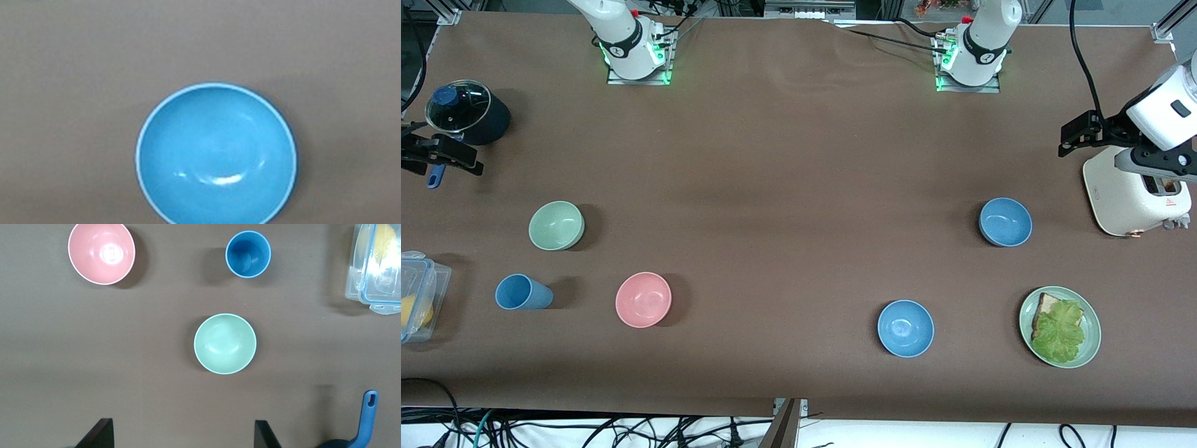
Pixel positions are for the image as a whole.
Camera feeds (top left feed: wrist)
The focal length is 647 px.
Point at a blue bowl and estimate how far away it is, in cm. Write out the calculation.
Pixel: (215, 161)
Edges: (135, 161), (297, 161)
Apparent size = 297 − 135 = 162 px
True size ≈ 13.8 cm
Depth = focal length × true size / apparent size = 647 × 13.8 / 162 = 55.1 cm
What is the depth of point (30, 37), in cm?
57.7
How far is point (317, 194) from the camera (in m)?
0.609
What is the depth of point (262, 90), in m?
0.591
